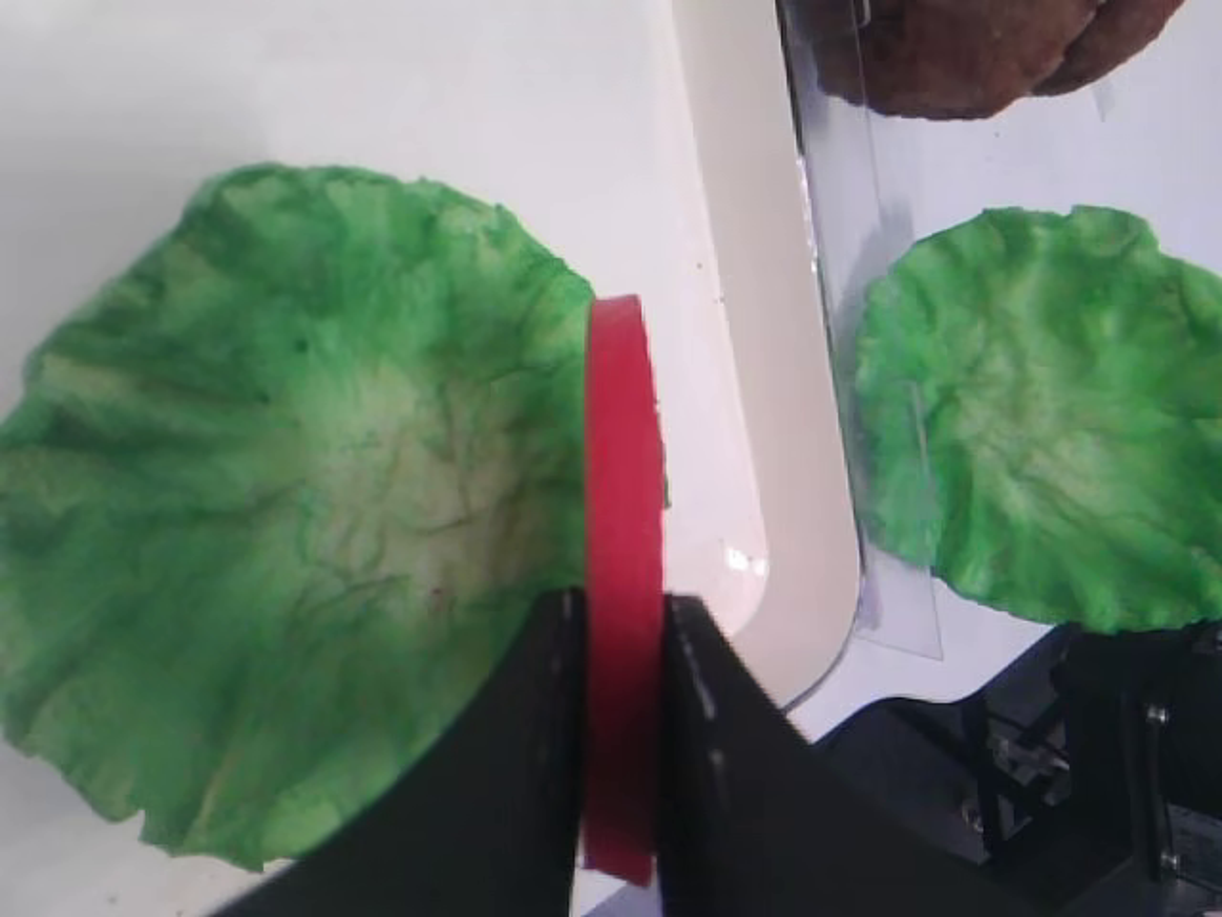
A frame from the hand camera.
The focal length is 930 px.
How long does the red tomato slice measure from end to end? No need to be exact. 0.07 m.
